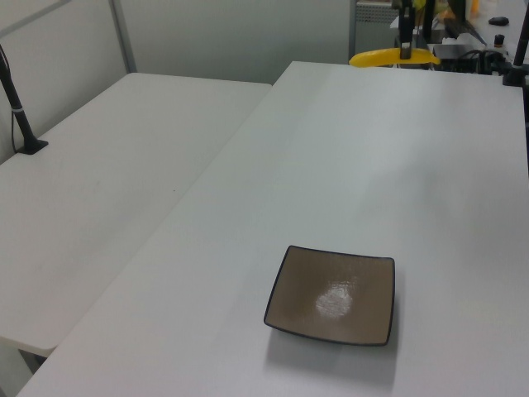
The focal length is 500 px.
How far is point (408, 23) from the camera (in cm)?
106.5
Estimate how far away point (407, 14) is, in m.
1.072
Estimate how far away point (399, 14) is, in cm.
110.3
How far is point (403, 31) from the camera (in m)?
1.081
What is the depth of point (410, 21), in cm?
106.2
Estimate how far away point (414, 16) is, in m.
1.096
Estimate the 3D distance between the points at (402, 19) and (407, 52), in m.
0.085
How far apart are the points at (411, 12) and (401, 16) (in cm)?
3.1
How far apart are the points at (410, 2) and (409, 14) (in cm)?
2.3
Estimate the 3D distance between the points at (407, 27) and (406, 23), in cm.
1.3
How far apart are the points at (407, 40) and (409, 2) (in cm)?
7.7
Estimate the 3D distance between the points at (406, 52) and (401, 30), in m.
0.061
